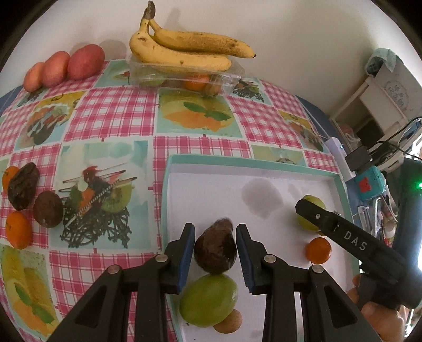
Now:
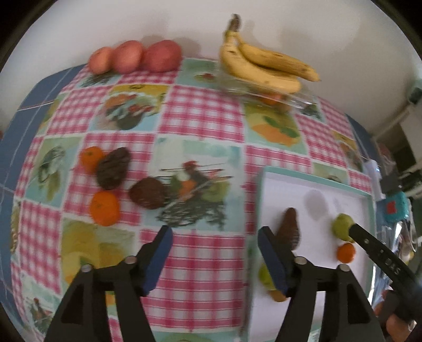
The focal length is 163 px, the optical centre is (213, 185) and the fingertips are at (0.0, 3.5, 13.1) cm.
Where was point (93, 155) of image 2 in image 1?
[9, 174]
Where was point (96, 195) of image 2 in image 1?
[8, 216]
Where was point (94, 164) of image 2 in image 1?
[7, 184]
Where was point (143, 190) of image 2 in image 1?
[39, 206]
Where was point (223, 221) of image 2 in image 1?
[127, 236]
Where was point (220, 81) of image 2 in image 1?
[133, 73]
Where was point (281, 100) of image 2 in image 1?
[205, 81]
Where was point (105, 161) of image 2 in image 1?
[14, 179]
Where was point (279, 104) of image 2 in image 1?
[204, 86]
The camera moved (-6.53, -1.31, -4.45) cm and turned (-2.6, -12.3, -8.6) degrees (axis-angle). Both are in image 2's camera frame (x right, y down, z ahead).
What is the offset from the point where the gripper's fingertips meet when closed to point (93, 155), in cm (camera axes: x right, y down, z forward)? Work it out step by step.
Match in image 1: (9, 174)
Lens distortion: too large to triangulate
Depth ≈ 15.4 cm
Right of the camera ≈ -14.5 cm
Down from the camera ≈ -3.6 cm
Offset = (right, down, depth) - fingertips = (-14.5, -3.6, 15.4) - (0.0, 3.5, 13.1) = (-14.5, -7.1, 2.3) cm
Between the fingers? no
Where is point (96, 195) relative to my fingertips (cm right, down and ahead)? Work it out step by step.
Match in image 1: (8, 216)
Lens distortion: too large to triangulate
Depth ≈ 14.0 cm
Right of the camera ≈ -12.5 cm
Down from the camera ≈ 1.1 cm
Offset = (right, down, depth) - fingertips = (-12.5, 1.1, 14.0) - (0.0, 3.5, 13.1) = (-12.5, -2.4, 0.9) cm
Between the fingers? no
